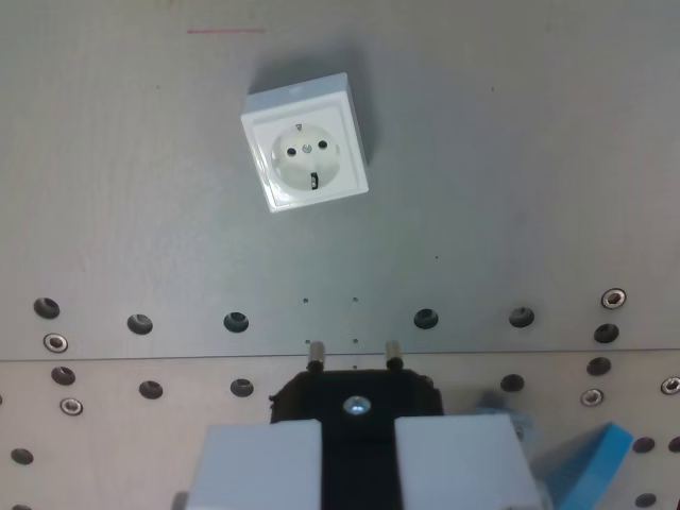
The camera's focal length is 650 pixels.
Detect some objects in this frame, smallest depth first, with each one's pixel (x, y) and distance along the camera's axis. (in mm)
- white power socket: [303, 139], 378 mm
- blue plastic object: [581, 481], 519 mm

